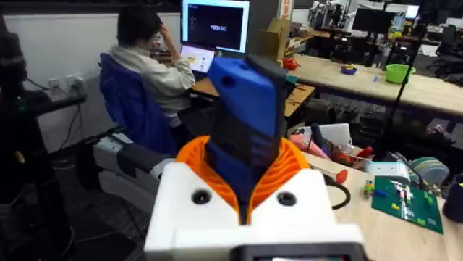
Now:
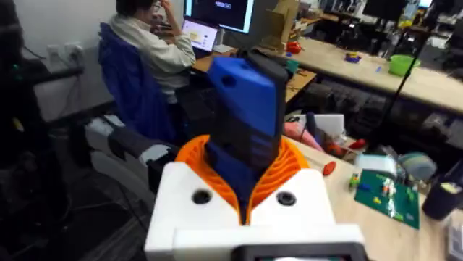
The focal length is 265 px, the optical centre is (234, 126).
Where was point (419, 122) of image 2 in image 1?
[422, 128]
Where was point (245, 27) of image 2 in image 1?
[241, 47]
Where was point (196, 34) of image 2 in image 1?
[194, 57]
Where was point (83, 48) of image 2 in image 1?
[84, 79]
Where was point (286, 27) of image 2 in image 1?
[281, 45]
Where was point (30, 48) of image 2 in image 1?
[33, 80]
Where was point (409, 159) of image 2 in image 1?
[420, 164]
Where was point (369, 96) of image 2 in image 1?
[368, 107]
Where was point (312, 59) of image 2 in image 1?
[309, 74]
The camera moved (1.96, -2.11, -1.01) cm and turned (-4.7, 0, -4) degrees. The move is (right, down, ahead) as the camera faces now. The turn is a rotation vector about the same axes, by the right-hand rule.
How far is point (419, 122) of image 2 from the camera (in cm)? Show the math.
Match in image 1: (422, 128)
Lens distortion: small
With the camera's turn undone = (422, 128) rotated by (4.7, 0, 4) degrees = (422, 119)
Shift in x = 422 - 419 = 3 px, too small to triangulate
Depth ≈ 239.0 cm
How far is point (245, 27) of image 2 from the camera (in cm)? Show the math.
Match in image 1: (241, 47)
Lens distortion: small
With the camera's turn undone = (241, 47) rotated by (4.7, 0, 4) degrees = (248, 23)
Shift in y = 23 - 27 = -4 px, too small to triangulate
Depth ≈ 191.5 cm
